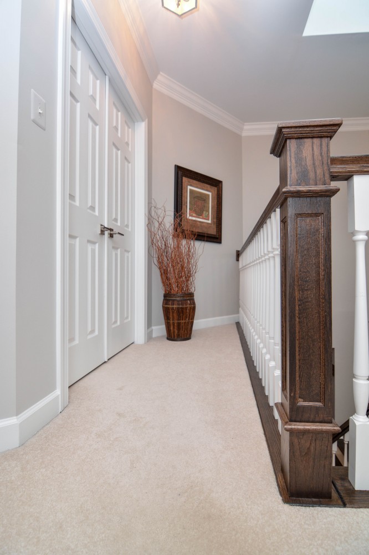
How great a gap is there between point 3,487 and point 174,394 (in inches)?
31.4

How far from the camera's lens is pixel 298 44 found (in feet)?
8.98

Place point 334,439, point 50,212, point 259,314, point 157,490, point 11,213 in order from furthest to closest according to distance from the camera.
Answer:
point 334,439 → point 259,314 → point 50,212 → point 11,213 → point 157,490

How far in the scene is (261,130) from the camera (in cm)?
415

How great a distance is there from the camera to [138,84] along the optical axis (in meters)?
2.56

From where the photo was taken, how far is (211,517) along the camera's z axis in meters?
0.75

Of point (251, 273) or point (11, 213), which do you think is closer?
point (11, 213)

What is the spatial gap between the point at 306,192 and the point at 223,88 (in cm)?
311

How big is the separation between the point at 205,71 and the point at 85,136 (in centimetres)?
196

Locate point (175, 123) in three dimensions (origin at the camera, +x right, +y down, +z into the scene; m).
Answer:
(-0.09, -1.57, 3.30)

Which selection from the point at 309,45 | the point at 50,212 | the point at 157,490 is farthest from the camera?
the point at 309,45

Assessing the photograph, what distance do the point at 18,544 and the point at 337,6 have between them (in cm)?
357

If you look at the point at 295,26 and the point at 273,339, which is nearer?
the point at 273,339

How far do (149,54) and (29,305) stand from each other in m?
2.56

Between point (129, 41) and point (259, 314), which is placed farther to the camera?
point (129, 41)

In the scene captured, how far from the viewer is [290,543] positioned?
2.22 feet

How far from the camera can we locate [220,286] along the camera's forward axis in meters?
3.80

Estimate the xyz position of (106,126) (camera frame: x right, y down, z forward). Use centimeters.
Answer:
(-50, -95, 204)

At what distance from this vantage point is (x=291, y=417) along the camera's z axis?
83 cm

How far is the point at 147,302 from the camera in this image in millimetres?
2730

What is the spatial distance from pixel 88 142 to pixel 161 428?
1510 millimetres

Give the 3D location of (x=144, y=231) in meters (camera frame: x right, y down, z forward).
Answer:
(-0.32, -0.37, 2.64)

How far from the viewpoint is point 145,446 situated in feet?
3.47
